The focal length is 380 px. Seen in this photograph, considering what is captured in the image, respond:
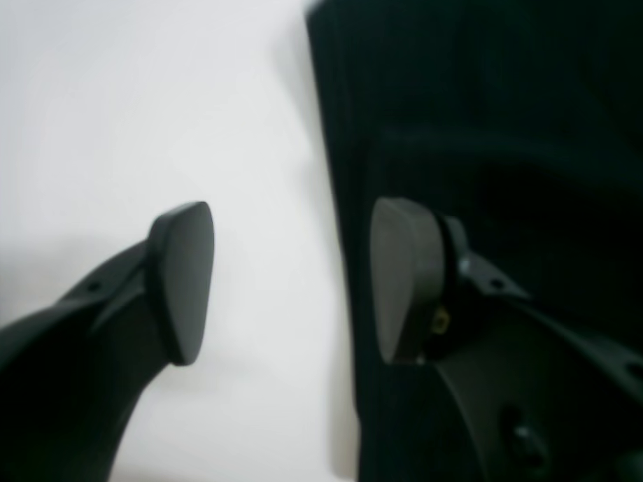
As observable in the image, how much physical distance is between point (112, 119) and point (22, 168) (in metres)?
0.10

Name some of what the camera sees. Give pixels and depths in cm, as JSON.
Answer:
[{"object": "shirt", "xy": [548, 133], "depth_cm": 18.3}]

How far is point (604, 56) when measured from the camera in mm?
177

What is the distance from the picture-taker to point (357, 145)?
0.21 metres

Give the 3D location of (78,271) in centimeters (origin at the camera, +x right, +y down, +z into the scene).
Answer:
(-17.8, 2.2, 26.8)

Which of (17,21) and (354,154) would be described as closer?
(354,154)

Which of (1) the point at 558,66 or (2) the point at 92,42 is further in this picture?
(2) the point at 92,42

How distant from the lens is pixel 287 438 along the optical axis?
213mm

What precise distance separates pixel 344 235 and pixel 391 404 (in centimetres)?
9.1

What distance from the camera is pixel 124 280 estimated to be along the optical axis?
0.260 ft

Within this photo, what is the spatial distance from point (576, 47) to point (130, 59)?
0.864 ft

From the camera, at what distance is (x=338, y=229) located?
0.683 feet

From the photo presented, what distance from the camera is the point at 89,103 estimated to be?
26.9cm

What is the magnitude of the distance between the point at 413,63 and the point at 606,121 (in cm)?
9.3

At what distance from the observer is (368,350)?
0.20 m

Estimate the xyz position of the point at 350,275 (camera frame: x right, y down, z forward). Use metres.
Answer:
(0.015, 0.019, 0.205)

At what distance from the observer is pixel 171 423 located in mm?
238
